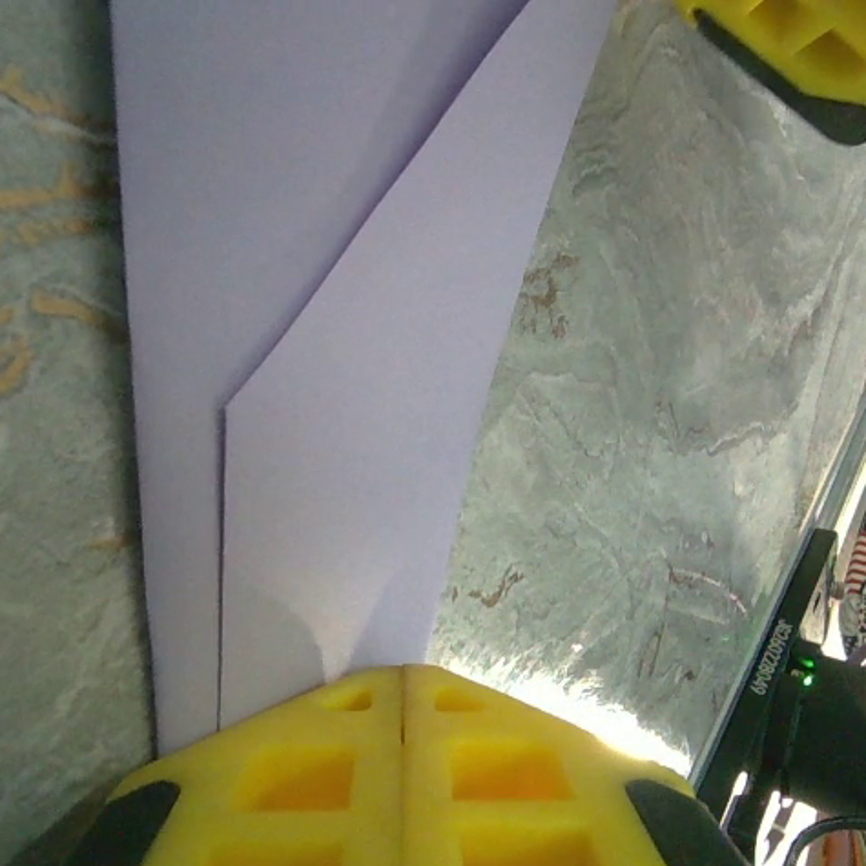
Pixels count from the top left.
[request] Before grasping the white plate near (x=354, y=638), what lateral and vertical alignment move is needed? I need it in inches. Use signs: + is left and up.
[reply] Not found
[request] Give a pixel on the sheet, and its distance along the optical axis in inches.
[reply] (x=341, y=367), 3.1 inches
